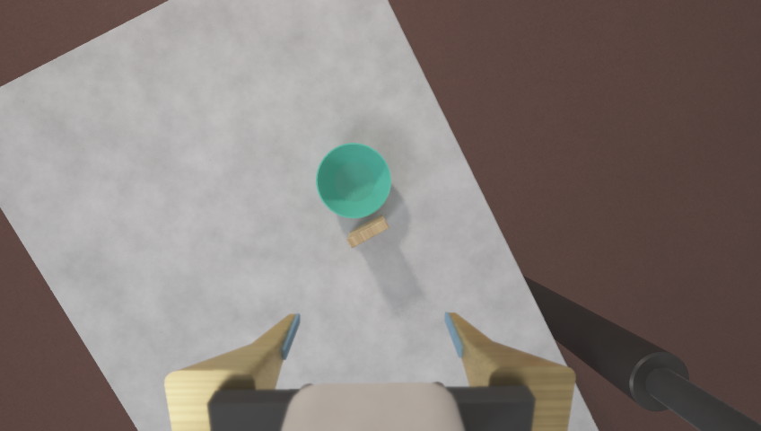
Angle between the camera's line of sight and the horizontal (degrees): 85
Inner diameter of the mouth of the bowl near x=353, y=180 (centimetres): 9
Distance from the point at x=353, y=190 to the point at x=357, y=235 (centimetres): 10
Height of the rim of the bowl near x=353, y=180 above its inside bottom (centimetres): 4
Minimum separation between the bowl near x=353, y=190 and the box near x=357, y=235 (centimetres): 1
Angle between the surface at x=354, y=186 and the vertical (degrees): 90
